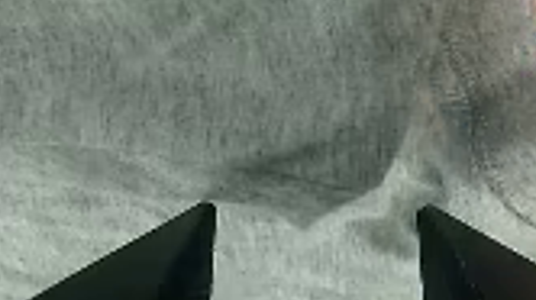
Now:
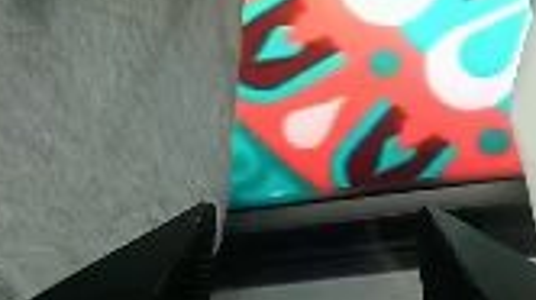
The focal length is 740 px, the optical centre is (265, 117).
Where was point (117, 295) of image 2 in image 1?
on the gripper
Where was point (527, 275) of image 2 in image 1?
on the gripper
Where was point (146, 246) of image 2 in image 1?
on the gripper
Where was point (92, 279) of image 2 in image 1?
on the gripper
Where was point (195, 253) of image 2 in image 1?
on the gripper
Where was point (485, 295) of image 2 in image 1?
on the gripper
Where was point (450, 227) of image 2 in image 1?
on the gripper
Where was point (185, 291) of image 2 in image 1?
on the gripper
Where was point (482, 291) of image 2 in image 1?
on the gripper
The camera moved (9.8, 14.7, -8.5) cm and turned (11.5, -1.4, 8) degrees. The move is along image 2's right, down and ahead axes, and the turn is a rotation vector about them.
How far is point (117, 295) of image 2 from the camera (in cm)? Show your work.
Same point in image 1: it moves with the camera, so can't triangulate
Depth by eye ≈ 11.5 cm
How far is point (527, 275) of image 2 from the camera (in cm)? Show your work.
Same point in image 1: it moves with the camera, so can't triangulate
Depth by eye ≈ 12.3 cm
